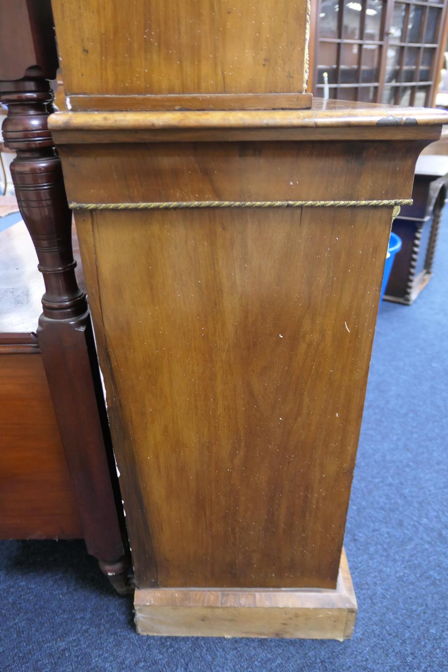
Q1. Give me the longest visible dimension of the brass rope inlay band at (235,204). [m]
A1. About 0.43 m

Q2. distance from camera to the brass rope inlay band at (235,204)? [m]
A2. About 0.83 m

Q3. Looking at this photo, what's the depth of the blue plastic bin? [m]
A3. About 2.15 m

